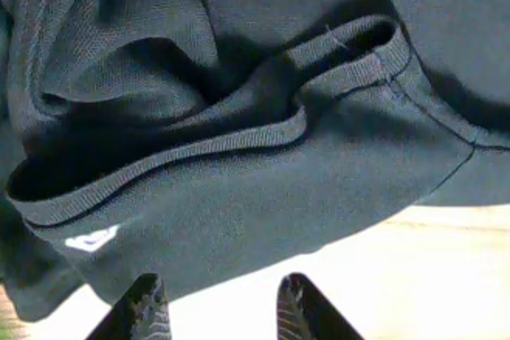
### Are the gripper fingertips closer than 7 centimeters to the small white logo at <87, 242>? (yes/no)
No

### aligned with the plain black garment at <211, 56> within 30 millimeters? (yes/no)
Yes

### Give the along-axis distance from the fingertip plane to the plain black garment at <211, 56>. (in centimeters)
Around 8.9 centimeters

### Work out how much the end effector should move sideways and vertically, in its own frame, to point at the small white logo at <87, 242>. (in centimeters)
4.7 centimeters left, 4.3 centimeters down

